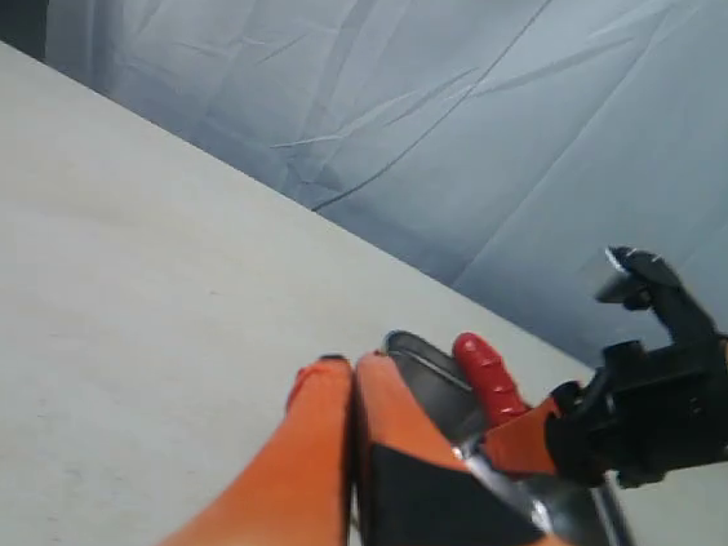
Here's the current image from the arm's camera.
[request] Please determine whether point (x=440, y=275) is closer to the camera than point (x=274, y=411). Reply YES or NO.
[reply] NO
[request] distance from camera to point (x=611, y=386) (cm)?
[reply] 36.2
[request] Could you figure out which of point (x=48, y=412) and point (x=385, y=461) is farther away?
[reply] point (x=48, y=412)
